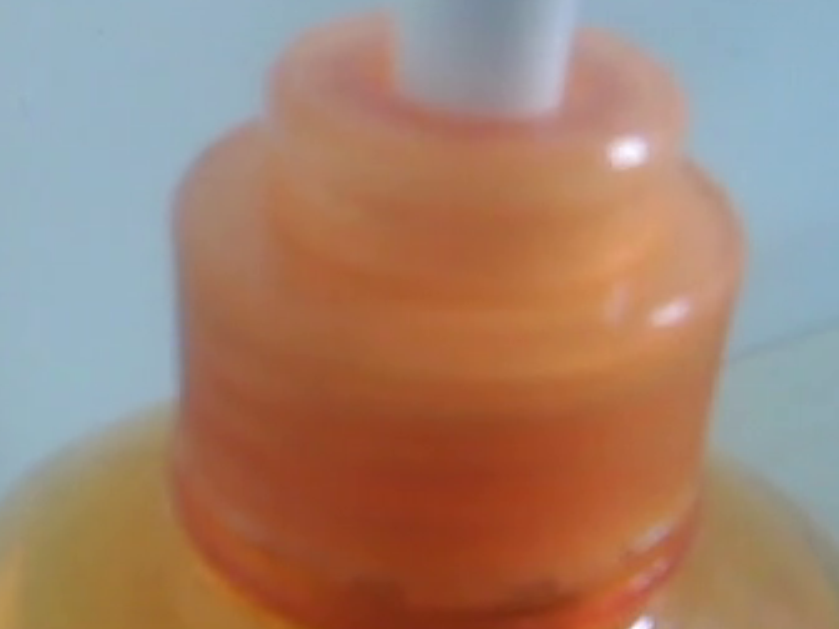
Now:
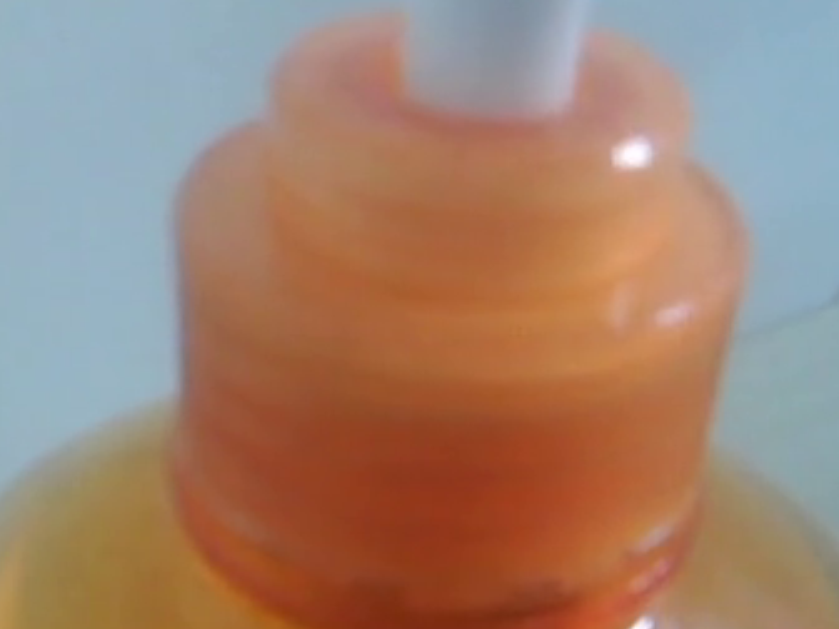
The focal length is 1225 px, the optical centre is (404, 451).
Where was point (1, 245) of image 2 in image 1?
[26, 238]
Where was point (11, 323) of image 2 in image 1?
[34, 316]
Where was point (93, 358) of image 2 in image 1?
[114, 353]
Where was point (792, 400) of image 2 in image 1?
[813, 413]
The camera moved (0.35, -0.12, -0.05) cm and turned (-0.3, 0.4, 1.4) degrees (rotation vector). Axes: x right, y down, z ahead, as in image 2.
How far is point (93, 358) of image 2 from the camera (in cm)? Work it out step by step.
In image 1: (114, 353)
Lens distortion: small
Corrected for the turn = (114, 353) rotated by (0.3, -0.4, -1.4) degrees = (102, 354)
Shift in x = 102 - 93 = 9 px, too small to triangulate
Depth ≈ 39.6 cm
